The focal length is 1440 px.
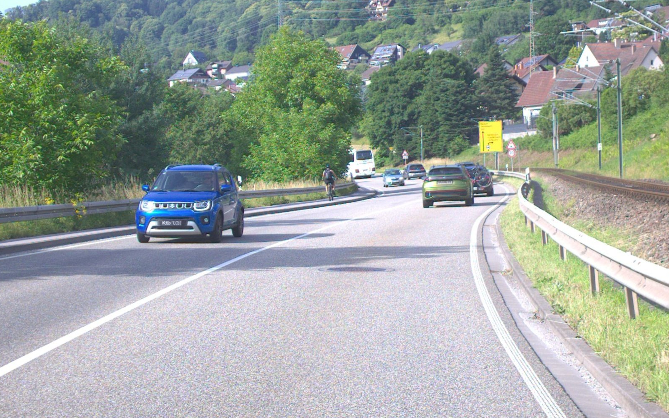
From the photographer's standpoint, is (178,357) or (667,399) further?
(178,357)

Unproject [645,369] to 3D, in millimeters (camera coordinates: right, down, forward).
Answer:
(2151, 1100, 9927)

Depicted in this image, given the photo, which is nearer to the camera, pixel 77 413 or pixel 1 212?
pixel 77 413

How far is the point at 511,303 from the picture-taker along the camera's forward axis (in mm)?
15342

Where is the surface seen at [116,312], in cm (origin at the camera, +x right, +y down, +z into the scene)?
(-214, 101, 1414)

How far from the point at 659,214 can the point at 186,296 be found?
10190 mm

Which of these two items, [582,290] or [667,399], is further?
[582,290]

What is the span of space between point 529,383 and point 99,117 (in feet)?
88.3

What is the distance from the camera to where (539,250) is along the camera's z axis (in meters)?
20.9

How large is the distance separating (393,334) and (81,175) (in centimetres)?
2629

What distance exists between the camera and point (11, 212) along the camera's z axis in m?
29.8

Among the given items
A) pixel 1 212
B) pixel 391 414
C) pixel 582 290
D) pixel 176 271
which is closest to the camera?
pixel 391 414

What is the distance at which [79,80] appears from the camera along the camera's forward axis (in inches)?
1482

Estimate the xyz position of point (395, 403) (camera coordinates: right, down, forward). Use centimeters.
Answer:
(39, 121, 899)

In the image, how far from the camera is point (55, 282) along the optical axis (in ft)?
56.6

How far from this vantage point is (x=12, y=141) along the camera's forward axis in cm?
3605

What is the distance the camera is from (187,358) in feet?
36.1

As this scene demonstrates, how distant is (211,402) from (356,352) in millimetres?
2619

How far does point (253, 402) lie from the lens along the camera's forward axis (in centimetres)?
910

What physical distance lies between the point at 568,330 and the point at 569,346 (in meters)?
0.93

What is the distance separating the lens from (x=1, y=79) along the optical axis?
3619cm

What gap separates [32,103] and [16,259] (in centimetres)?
1630

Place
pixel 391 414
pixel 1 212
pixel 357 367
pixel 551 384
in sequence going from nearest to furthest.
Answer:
pixel 391 414, pixel 551 384, pixel 357 367, pixel 1 212
